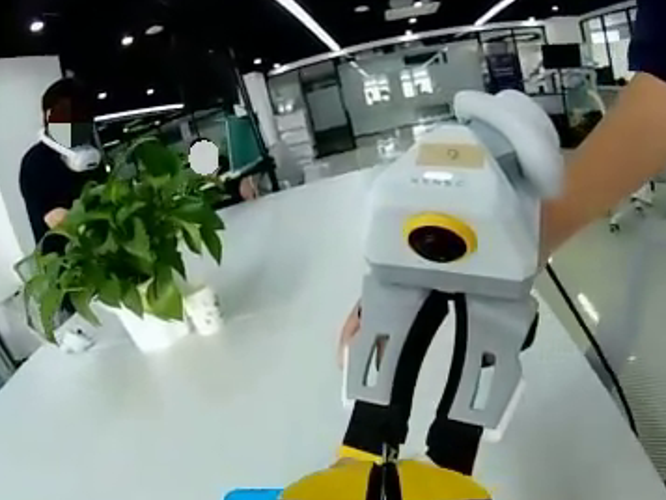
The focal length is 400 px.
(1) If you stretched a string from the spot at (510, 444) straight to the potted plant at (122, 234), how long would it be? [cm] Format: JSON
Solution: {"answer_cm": 55.6}
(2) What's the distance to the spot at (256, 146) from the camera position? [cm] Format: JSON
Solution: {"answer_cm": 182.8}
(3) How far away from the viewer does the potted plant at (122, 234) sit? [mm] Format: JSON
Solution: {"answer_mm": 525}
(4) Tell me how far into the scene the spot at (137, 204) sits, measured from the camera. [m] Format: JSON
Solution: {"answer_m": 0.521}
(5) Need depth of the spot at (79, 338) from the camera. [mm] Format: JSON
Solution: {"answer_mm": 743}
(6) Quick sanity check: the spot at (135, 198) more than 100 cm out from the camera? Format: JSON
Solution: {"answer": false}
